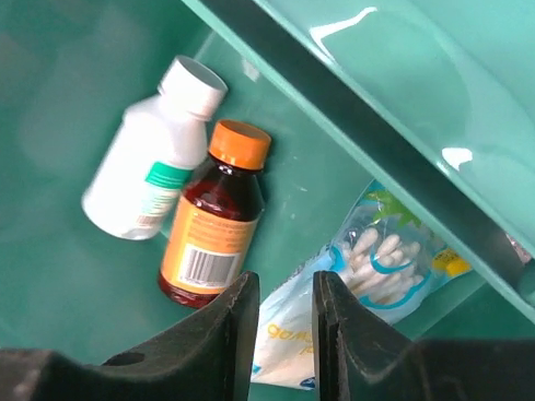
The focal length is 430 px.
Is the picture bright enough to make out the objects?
Yes, it is bright enough to see the objects clearly, with some glare on the shiny green surface.

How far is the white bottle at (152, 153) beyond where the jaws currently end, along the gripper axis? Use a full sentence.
The approach-axis offset between the TCP and the white bottle at (152, 153) is 85 millimetres.

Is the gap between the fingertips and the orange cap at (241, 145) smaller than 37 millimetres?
no

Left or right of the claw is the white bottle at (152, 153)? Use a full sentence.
Relative to the end effector, the white bottle at (152, 153) falls on the left.

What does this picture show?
A black gripper is over a green container holding a white bottle, a brown bottle with an orange cap, and a plastic bag of white-tipped cotton swabs.

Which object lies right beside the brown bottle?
A white bottle lies right beside it.

